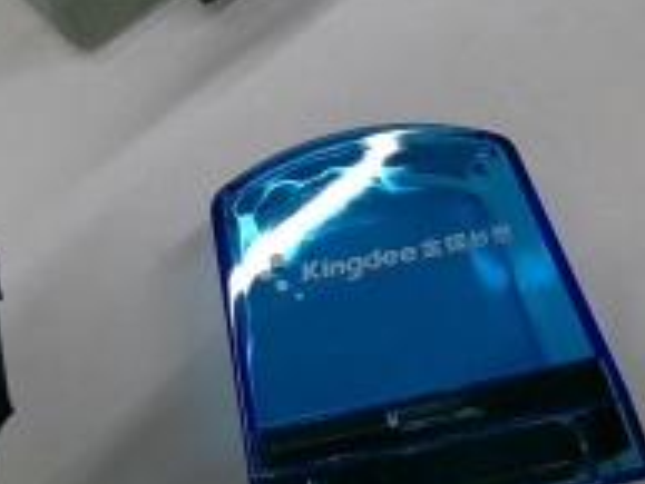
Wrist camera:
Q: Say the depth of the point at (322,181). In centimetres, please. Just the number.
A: 11
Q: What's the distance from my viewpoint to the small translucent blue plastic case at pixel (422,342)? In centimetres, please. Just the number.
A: 10
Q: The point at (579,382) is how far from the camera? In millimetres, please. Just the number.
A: 94
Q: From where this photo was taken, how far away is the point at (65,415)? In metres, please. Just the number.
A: 0.11
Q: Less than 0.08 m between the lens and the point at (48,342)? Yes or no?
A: No.
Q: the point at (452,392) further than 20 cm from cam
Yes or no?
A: No.
